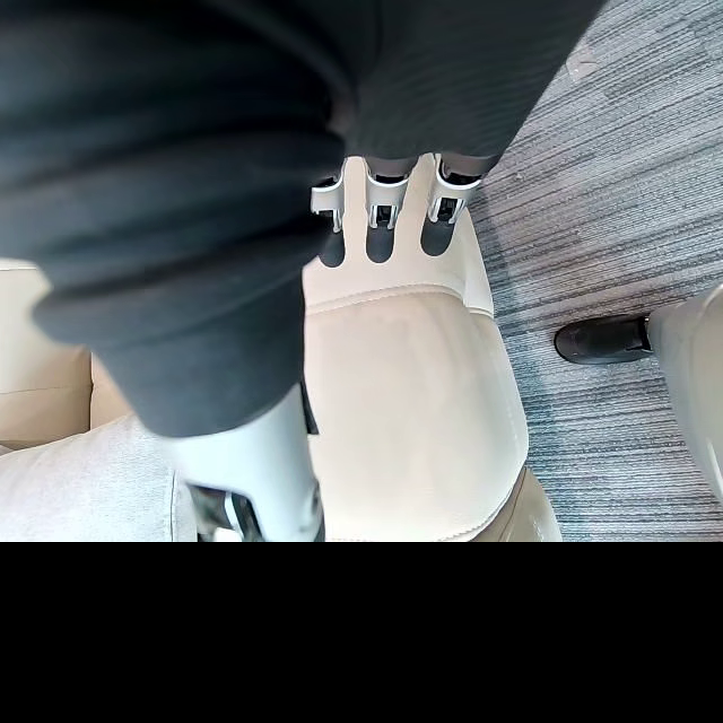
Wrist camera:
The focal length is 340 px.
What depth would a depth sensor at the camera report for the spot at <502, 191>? The spot at <502, 191> sits 58.4 cm from the camera.
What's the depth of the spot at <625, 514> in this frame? Measured from the camera, the spot at <625, 514> is 49.2 cm away.
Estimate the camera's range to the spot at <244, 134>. The camera is separated from the spot at <244, 134> by 4.5 cm.
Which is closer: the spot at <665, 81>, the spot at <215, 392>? Between the spot at <665, 81> and the spot at <215, 392>, the one that comes first in depth is the spot at <215, 392>.
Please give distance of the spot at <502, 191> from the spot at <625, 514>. A string stretched from the spot at <502, 191> to the spot at <625, 514> would measure 52.3 cm.
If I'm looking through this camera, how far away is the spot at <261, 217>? The estimated depth of the spot at <261, 217> from the camera is 5.1 cm.
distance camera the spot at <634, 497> The estimated depth of the spot at <634, 497> from the camera is 48.8 cm.
